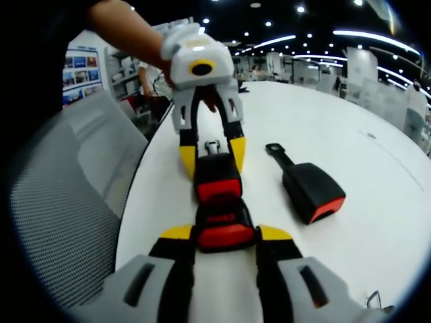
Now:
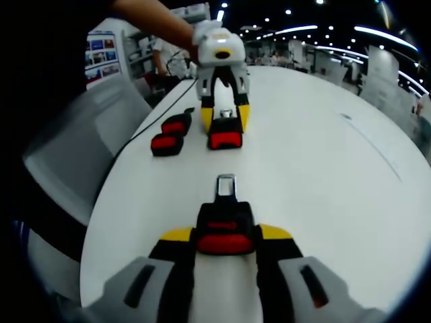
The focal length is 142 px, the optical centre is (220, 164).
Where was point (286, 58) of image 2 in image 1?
[266, 72]
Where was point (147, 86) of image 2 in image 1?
[131, 109]
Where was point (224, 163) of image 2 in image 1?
[330, 239]
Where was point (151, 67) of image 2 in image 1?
[135, 89]
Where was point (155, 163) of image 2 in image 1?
[215, 264]
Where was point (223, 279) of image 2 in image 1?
moved
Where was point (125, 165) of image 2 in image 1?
hidden
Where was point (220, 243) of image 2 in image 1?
moved
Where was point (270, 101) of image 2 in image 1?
[305, 126]
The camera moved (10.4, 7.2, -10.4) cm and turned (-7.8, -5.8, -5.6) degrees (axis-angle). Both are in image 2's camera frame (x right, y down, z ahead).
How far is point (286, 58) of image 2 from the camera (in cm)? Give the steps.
Same point in image 1: (266, 72)
Lens distortion: too large to triangulate
Depth by eye ≈ 387.5 cm
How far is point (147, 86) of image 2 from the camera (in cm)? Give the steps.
Same point in image 1: (131, 109)
Lens distortion: too large to triangulate
Depth by eye ≈ 182.7 cm
